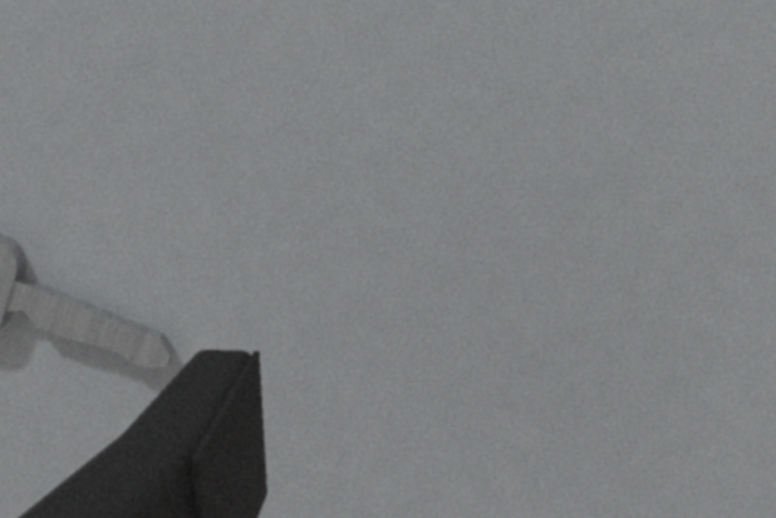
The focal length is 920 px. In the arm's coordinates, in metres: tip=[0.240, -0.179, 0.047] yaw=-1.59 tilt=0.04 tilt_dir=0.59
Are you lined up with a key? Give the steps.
Key: at (0, 287)
Going straight down, the gripper lands at: (525, 345)
Error right in the picture ≈ -0.095 m
Error up in the picture ≈ 0.010 m
Picture right, in the arm's axes = (cos(yaw), sin(yaw)) = (cos(-1.59), sin(-1.59)) = (-0.019, -1.000)
Picture up, in the arm's axes = (-sin(yaw), cos(yaw)) = (1.000, -0.019)
Move = error right × picture right + error up × picture up = -0.095 × (-0.019, -1.000) + 0.010 × (1.000, -0.019) = (0.012, 0.095) m
Goal = tip + move = (0.240, -0.179) + (0.012, 0.095) = (0.252, -0.084) m
Distance to move = √(0.012² + 0.095²) = 0.096 m
Lined up (within 0.02 m)? 0.096 ≥ 0.02, so no
